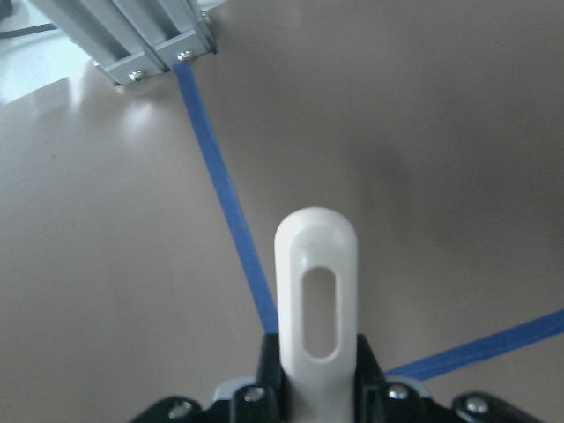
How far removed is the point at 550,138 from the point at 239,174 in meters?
0.17

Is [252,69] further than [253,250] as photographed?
Yes

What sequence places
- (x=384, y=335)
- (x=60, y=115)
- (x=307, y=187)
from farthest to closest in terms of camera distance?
(x=60, y=115) → (x=307, y=187) → (x=384, y=335)

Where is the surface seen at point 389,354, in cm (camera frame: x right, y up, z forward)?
(5.4, -7.2, 20.9)

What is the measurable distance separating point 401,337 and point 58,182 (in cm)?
22.4

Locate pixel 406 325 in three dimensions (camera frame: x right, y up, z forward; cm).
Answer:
(6.3, -5.8, 21.0)

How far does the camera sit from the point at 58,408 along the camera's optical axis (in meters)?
0.23

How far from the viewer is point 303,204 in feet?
0.75

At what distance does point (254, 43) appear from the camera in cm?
25.3

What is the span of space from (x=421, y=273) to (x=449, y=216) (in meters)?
0.03

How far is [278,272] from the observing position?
0.449ft

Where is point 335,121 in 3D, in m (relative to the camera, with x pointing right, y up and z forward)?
(0.030, 0.053, 0.236)

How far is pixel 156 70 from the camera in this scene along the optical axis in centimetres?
24.8

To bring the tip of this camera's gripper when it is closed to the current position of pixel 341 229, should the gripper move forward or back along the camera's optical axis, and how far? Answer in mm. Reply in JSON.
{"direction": "back", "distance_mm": 24}

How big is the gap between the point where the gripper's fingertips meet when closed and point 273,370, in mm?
35

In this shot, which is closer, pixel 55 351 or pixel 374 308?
pixel 374 308

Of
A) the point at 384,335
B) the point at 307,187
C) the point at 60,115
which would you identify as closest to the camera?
the point at 384,335

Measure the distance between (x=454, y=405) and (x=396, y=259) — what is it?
0.11 metres

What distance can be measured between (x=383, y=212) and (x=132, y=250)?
0.481ft

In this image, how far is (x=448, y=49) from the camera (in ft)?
0.76

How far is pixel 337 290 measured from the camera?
136mm

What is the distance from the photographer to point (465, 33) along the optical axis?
233 millimetres

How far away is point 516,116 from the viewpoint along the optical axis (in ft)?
0.72

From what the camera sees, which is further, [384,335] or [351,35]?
[351,35]

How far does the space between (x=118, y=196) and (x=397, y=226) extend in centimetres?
16.5

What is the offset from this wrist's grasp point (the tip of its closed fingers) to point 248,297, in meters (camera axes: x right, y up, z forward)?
(-0.032, 0.011, 0.065)

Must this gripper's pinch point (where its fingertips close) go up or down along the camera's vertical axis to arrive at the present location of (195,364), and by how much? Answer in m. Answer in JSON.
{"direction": "down", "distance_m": 0.025}
